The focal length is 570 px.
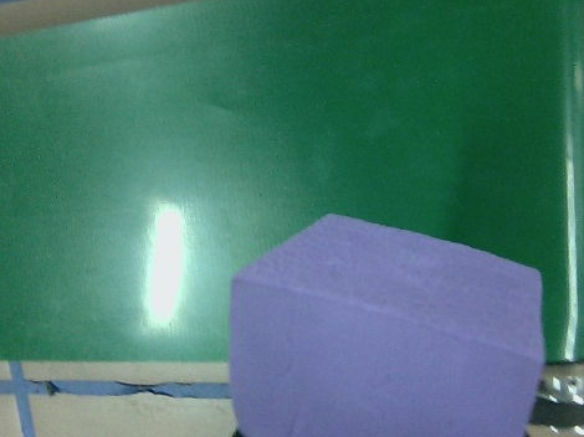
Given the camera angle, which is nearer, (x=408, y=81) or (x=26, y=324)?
(x=408, y=81)

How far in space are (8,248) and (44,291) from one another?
0.087 feet

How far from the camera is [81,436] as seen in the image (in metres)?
0.385

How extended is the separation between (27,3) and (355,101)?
0.220 metres

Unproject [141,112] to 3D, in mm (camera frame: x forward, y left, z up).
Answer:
(246, 63, 45)

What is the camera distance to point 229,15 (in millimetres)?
225

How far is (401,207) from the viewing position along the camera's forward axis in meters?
0.219

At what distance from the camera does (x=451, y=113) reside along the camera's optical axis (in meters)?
0.206

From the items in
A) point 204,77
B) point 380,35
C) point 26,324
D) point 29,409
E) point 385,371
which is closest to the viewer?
point 385,371

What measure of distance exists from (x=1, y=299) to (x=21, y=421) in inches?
6.01

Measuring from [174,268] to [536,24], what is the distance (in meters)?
0.174

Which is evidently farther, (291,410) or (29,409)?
(29,409)

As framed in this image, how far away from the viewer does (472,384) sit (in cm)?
10.8

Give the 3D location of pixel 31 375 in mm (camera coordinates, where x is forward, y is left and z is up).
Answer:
(387, 169, -102)

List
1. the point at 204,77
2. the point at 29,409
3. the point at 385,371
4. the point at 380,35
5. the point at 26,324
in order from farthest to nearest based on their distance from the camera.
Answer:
1. the point at 29,409
2. the point at 26,324
3. the point at 204,77
4. the point at 380,35
5. the point at 385,371

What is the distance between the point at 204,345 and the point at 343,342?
153mm

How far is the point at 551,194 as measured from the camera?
0.200m

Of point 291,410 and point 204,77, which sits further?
point 204,77

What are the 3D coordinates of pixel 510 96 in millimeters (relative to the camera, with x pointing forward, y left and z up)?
(199, -77, 43)

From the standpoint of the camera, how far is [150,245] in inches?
10.13

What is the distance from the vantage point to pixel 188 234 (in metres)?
0.250

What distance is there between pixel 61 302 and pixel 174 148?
3.77 inches

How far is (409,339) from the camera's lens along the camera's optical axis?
110 millimetres
